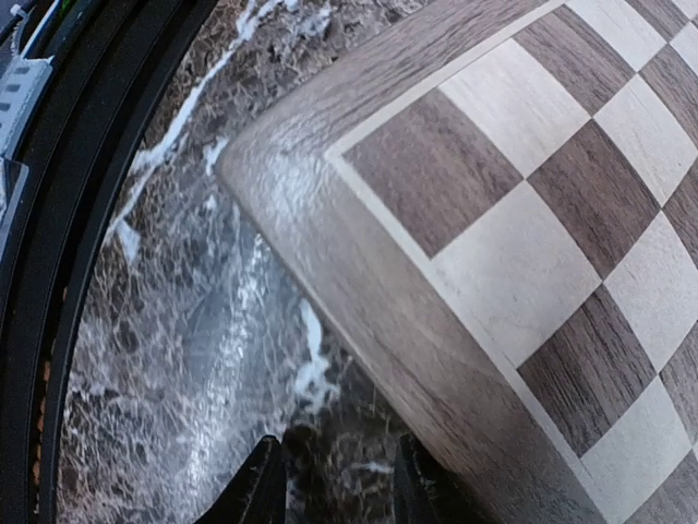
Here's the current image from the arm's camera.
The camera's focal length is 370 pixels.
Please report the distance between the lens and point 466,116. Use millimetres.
80
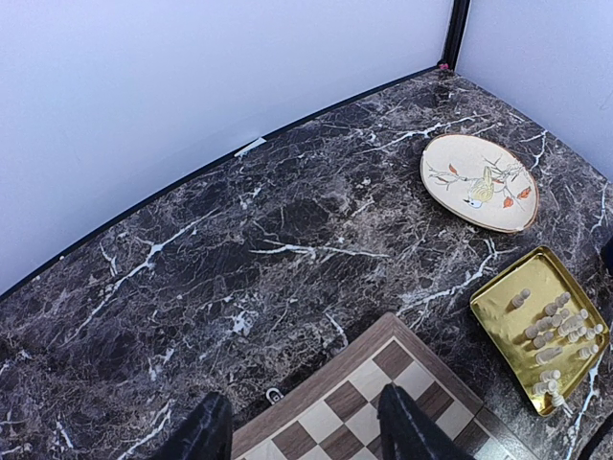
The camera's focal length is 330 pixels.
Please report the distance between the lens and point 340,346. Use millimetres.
333
